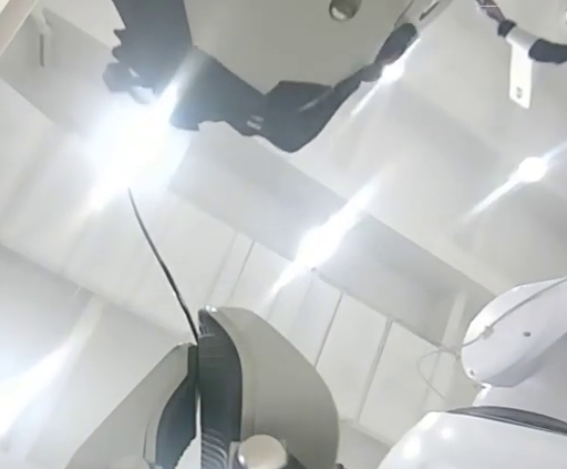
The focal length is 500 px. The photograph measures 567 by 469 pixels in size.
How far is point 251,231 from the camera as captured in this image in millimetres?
5379

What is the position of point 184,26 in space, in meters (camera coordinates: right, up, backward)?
(-0.019, 0.037, -0.099)

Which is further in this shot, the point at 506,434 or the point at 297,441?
the point at 506,434

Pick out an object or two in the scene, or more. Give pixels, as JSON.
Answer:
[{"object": "zip tie", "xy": [165, 269]}]

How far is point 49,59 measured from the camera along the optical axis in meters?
5.374

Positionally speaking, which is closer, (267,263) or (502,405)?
(502,405)

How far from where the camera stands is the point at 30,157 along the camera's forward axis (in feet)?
15.920

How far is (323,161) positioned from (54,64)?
3.023m

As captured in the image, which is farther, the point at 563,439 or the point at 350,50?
the point at 563,439

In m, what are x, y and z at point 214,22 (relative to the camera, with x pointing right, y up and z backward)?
(-0.014, 0.037, -0.098)

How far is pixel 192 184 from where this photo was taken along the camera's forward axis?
5310 mm

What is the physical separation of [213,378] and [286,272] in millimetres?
5291

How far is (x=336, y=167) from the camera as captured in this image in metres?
5.415

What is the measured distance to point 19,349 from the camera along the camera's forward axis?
448.3 centimetres

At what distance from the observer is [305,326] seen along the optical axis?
5.319m

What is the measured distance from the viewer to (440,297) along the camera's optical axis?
18.406 feet

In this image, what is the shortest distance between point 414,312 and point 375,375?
31.04 inches

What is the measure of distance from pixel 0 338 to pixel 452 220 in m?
4.788
